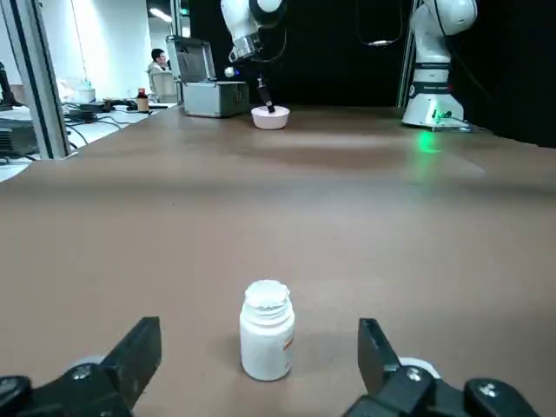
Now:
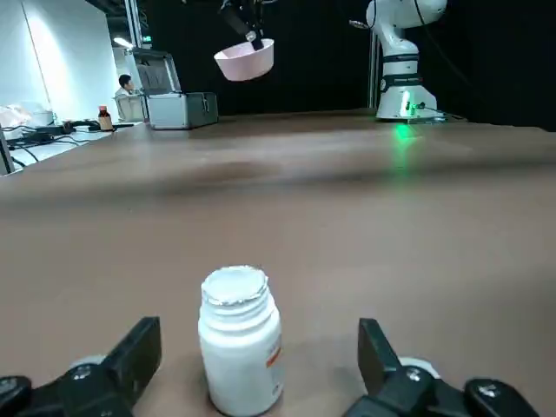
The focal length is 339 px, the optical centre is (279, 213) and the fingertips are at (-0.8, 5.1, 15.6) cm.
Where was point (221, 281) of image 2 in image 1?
[259, 291]
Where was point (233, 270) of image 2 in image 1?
[266, 282]
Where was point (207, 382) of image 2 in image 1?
[240, 354]
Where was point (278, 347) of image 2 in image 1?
[292, 338]
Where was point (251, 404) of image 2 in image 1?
[269, 373]
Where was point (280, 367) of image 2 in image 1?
[292, 350]
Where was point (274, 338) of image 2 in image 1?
[289, 332]
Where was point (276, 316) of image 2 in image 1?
[292, 318]
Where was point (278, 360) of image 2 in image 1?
[291, 346]
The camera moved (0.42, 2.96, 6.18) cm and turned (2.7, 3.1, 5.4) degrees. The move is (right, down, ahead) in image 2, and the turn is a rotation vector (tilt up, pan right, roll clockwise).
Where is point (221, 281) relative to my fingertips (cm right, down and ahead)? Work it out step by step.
Match in image 1: (259, 291)
Lens distortion: small
Corrected for the turn = (259, 291) rotated by (-2.7, -3.1, -5.4) degrees = (249, 311)
Parallax in y = 311 − 281 = 30 px
Pixels from centre = 311 − 213 = 98 px
Depth = (focal length × move down − pixels from centre × move ahead) ÷ parallax = (339 × 2.96 − 98 × 6.18) ÷ 30 = (1003.44 − 605.64) ÷ 30 = 397.8 ÷ 30 = 13.3 cm
Right of the camera = (x − centre x) × depth ÷ focal length = (221 − 279) × 13.3 ÷ 339 = -2.3 cm
Down from the camera = (y − centre y) × depth ÷ focal length = (281 − 213) × 13.3 ÷ 339 = 2.7 cm
From the fingertips = (right, down, depth) − fingertips = (-2.3, 2.7, 13.3) − (-0.8, 5.1, 15.6) = (-1.5, -2.4, -2.3) cm
Would the fingertips close on that exact spot? no
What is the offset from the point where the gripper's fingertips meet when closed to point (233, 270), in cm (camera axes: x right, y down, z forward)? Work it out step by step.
Match in image 1: (266, 282)
Lens distortion: small
Corrected for the turn = (266, 282) rotated by (-2.7, -3.1, -5.4) degrees = (255, 301)
Parallax in y = 301 − 270 = 31 px
Pixels from centre = 301 − 213 = 88 px
Depth = (focal length × move down − pixels from centre × move ahead) ÷ parallax = (339 × 2.96 − 88 × 6.18) ÷ 31 = (1003.44 − 543.84) ÷ 31 = 459.6 ÷ 31 = 14.8 cm
Right of the camera = (x − centre x) × depth ÷ focal length = (233 − 279) × 14.8 ÷ 339 = -2.0 cm
Down from the camera = (y − centre y) × depth ÷ focal length = (270 − 213) × 14.8 ÷ 339 = 2.5 cm
From the fingertips = (right, down, depth) − fingertips = (-2.0, 2.5, 14.8) − (-0.8, 5.1, 15.6) = (-1.2, -2.6, -0.8) cm
Would the fingertips close on that exact spot? no
